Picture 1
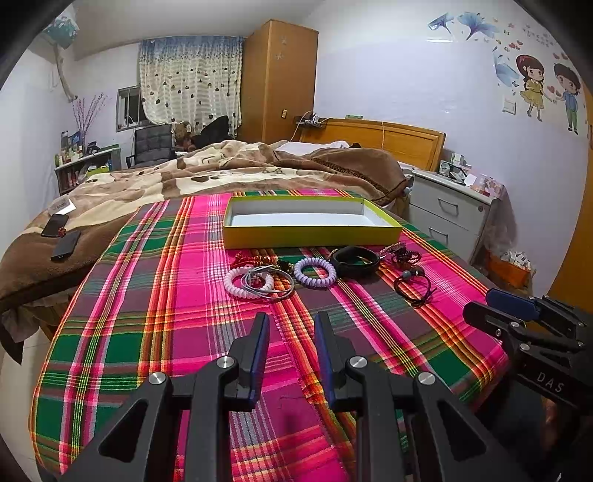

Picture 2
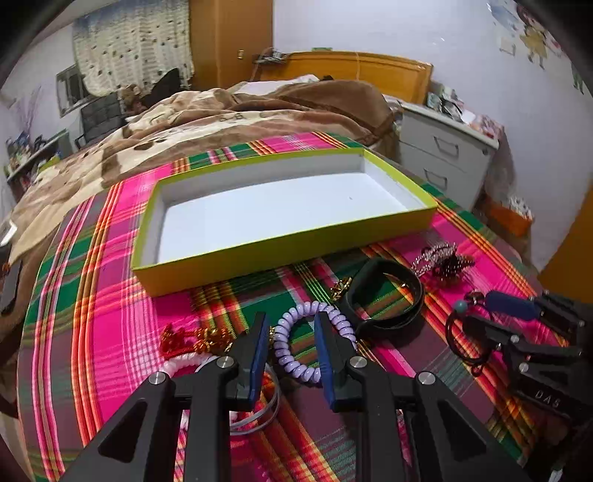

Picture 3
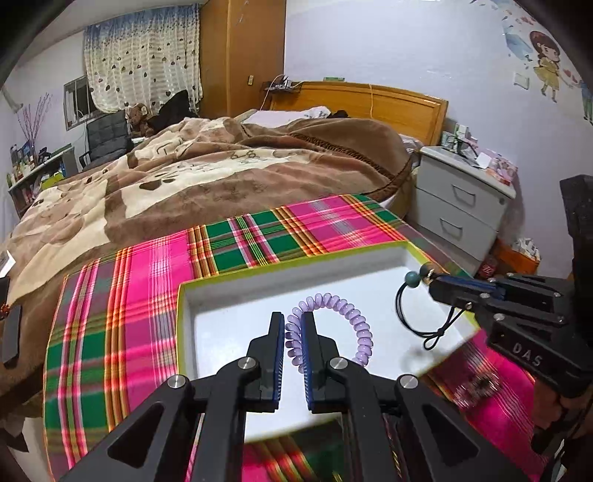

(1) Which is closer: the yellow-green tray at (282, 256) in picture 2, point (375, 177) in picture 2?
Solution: The yellow-green tray at (282, 256) in picture 2.
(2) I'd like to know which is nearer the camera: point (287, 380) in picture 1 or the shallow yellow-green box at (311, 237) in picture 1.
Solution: Point (287, 380) in picture 1.
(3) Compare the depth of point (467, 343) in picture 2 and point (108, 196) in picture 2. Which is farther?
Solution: Point (108, 196) in picture 2.
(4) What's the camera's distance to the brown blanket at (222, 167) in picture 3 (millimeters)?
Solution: 704 millimetres.
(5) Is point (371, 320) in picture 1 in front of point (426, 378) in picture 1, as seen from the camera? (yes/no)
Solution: No.
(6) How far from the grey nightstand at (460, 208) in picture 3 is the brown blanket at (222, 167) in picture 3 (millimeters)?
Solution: 870 millimetres.
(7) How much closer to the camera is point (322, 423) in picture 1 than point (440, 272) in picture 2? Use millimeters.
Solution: 46 millimetres.
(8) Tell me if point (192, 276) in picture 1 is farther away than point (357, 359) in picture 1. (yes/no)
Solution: Yes.
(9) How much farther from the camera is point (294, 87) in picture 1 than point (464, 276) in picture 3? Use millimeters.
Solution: 1539 millimetres.
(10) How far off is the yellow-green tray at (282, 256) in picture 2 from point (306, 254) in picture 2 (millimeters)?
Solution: 21 millimetres.
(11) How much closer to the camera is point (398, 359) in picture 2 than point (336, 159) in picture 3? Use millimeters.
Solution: 637 millimetres.
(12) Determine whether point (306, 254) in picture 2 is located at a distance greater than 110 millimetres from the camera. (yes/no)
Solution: Yes.
